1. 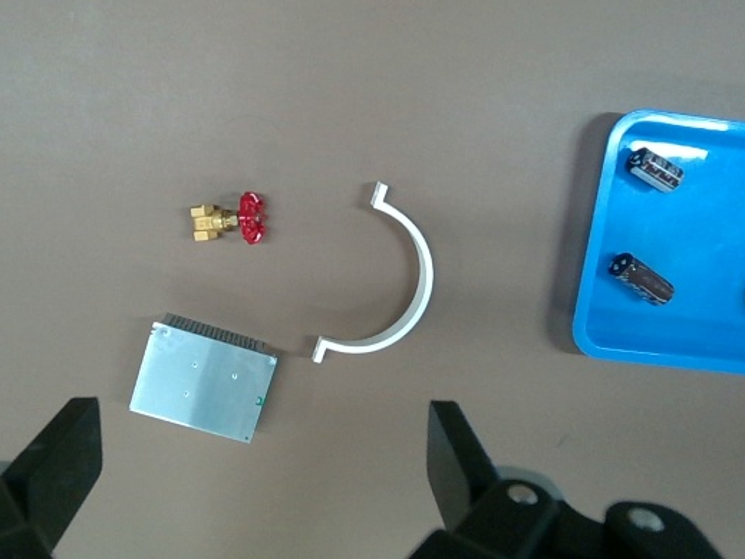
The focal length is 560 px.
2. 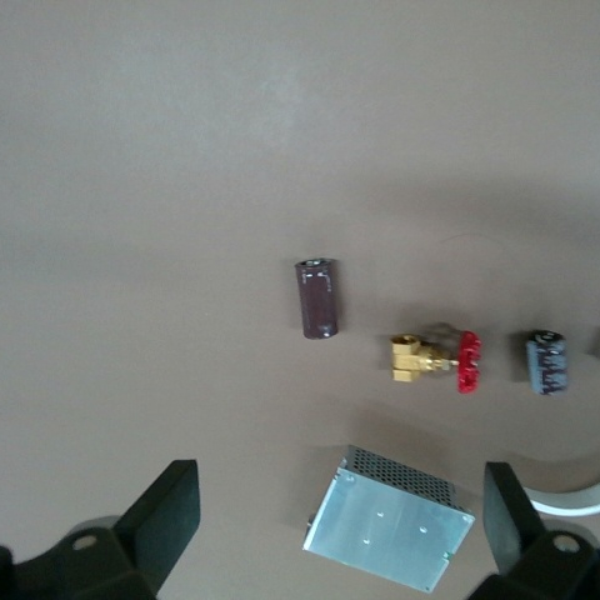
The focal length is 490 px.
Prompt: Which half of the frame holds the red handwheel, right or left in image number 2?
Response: right

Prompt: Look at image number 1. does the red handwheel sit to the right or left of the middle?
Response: left

